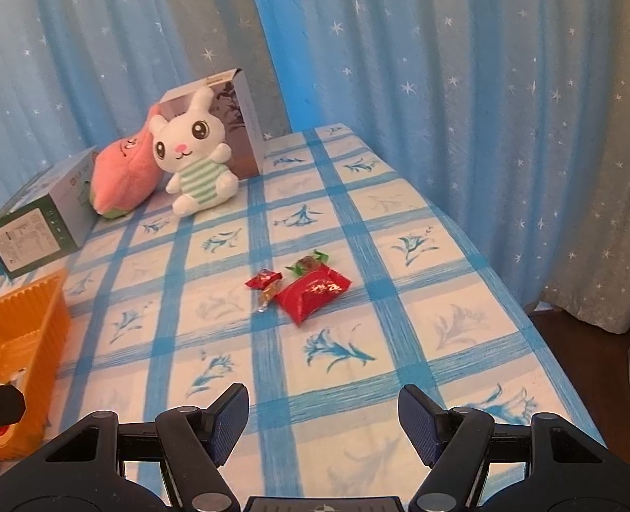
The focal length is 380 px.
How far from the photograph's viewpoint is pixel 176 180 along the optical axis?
0.575m

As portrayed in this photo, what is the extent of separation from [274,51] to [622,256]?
3.676 feet

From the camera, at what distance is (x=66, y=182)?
60.5cm

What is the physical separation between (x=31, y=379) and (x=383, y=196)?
19.19 inches

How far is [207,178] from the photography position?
0.565m

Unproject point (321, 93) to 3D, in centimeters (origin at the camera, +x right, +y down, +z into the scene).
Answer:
(1.3, -36.5, 80.4)

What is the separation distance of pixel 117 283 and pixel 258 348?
10.62 inches

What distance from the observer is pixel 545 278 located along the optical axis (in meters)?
1.074

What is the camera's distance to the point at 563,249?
1.001 m

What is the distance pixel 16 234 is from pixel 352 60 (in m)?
0.751

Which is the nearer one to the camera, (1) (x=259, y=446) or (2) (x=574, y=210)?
(1) (x=259, y=446)

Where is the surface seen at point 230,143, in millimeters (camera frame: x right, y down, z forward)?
(-142, -192, 620)

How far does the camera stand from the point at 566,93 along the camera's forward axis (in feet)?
2.292

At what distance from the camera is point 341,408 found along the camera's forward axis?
287mm

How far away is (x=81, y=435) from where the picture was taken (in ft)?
0.227

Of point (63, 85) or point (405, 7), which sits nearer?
point (405, 7)

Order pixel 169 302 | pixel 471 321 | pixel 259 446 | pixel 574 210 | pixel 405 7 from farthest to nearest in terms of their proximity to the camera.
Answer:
pixel 574 210
pixel 405 7
pixel 169 302
pixel 471 321
pixel 259 446

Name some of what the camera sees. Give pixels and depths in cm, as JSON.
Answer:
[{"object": "grey box", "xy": [243, 119], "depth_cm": 60.5}, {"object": "green-ended candy", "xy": [310, 261], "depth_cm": 42.5}, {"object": "small red candy", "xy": [264, 279], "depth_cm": 40.7}, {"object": "white plush rabbit", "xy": [194, 163], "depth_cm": 55.5}, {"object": "orange tray", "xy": [40, 304], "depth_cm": 44.2}, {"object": "large red packet", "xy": [315, 289], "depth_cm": 36.8}]
